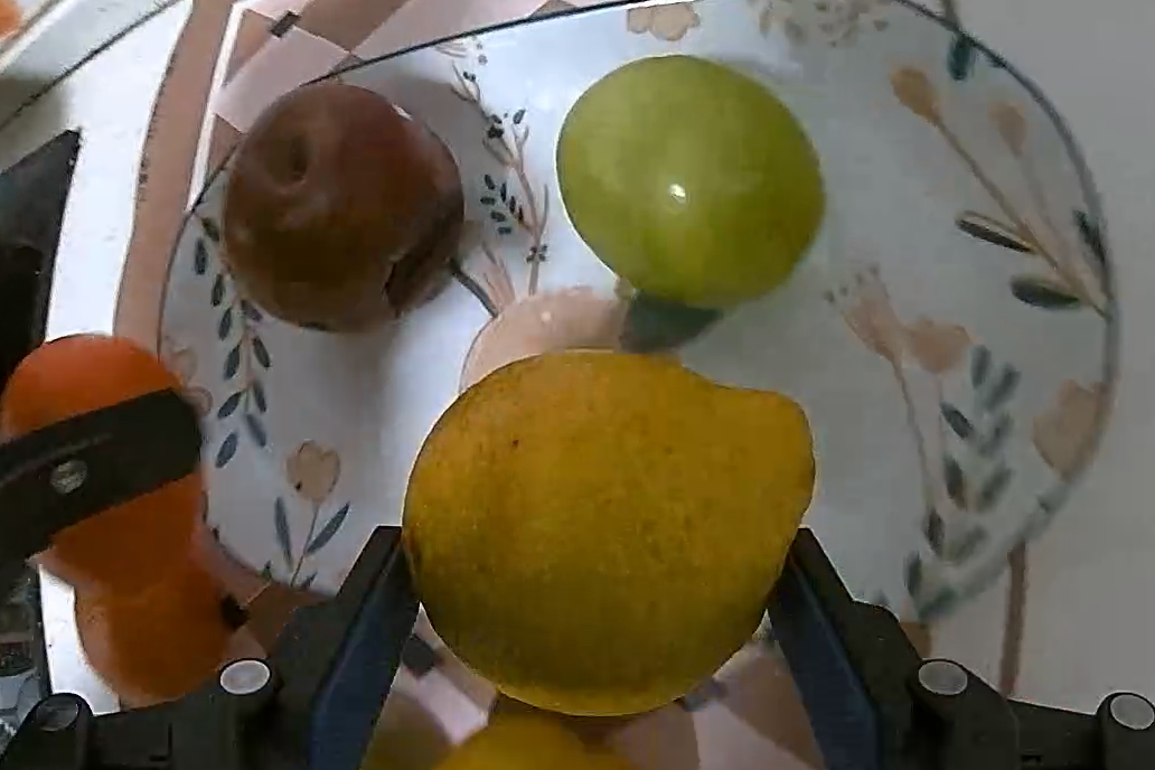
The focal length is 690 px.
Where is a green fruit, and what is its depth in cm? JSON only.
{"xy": [692, 185], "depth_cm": 13.0}
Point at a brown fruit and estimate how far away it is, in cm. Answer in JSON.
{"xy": [344, 209], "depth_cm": 15.0}
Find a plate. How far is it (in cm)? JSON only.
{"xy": [940, 336], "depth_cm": 15.0}
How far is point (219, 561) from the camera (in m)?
0.224
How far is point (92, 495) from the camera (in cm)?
10.3
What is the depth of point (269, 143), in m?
0.151
